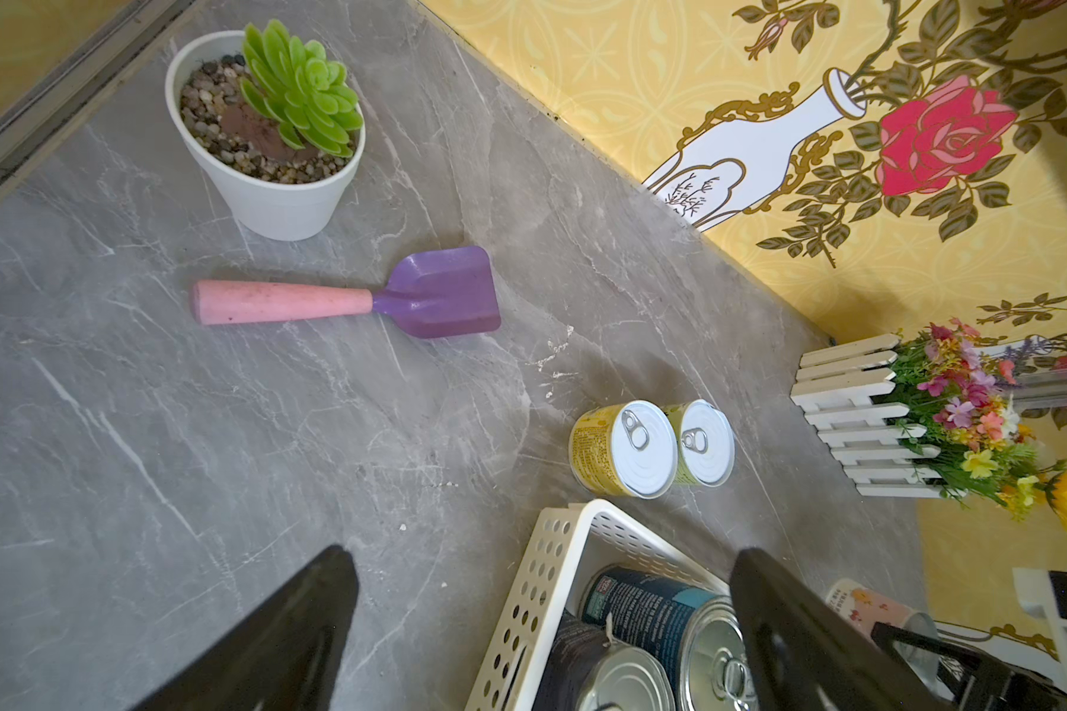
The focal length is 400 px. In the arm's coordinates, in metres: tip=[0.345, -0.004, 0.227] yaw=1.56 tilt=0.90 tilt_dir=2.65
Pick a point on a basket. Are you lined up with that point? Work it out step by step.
Basket: at (535, 588)
Spot straight below the gripper: (378, 507)
Error right in the image: about 0.106 m
Error up in the image: about -0.052 m
Image right, in the arm's axes = (cos(yaw), sin(yaw)) = (cos(1.56), sin(1.56)) = (0.011, 1.000)
Image up, in the arm's axes = (-sin(yaw), cos(yaw)) = (-1.000, 0.011)
Move = error right * image right + error up * image up = 0.106 * (0.011, 1.000) + (-0.052) * (-1.000, 0.011) = (0.053, 0.105) m
New position = tip + move = (0.345, -0.004) + (0.053, 0.105) = (0.398, 0.101) m
Length of the move = sqrt(0.053^2 + 0.105^2) = 0.118 m
Lined up (within 0.02 m)? 0.118 >= 0.02, so no
